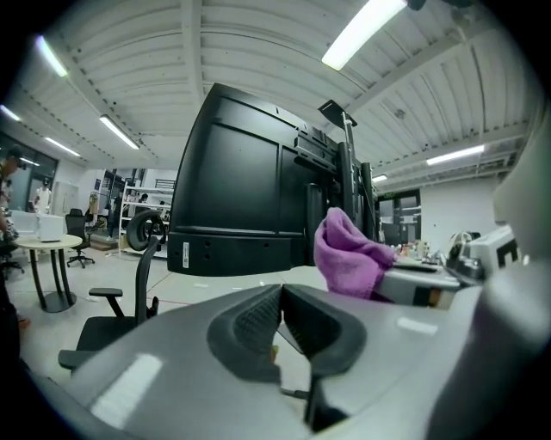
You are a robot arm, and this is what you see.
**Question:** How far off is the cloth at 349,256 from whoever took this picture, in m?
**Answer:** 0.116 m

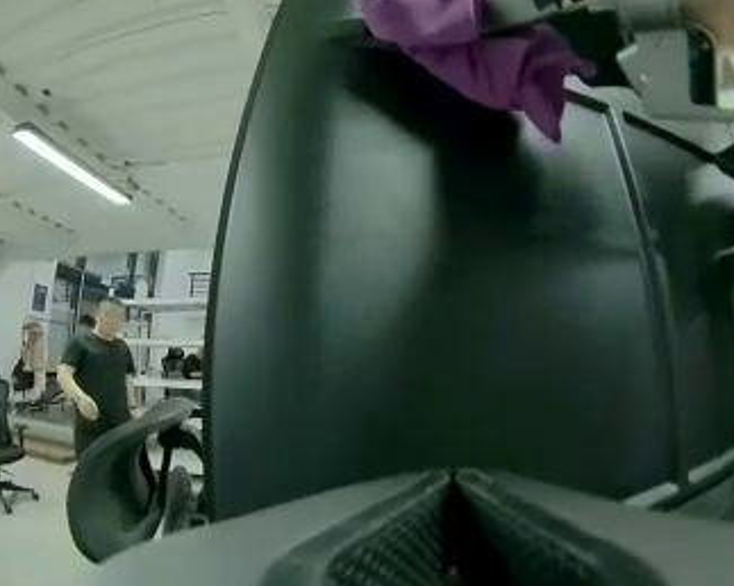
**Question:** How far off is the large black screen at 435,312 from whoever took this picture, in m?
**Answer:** 0.176 m

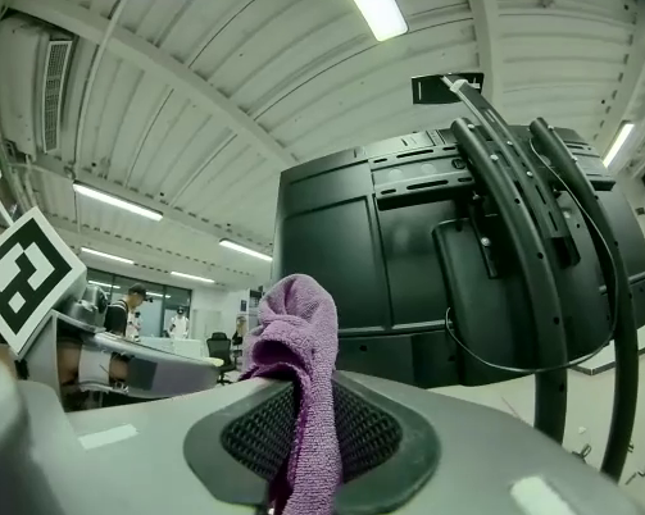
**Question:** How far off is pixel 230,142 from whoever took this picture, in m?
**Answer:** 1.742 m

